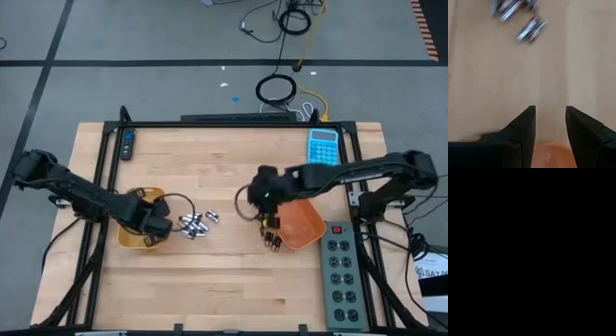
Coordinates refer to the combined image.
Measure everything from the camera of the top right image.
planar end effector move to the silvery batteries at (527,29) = left by 26 millimetres, then up by 54 millimetres
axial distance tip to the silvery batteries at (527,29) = 169 millimetres
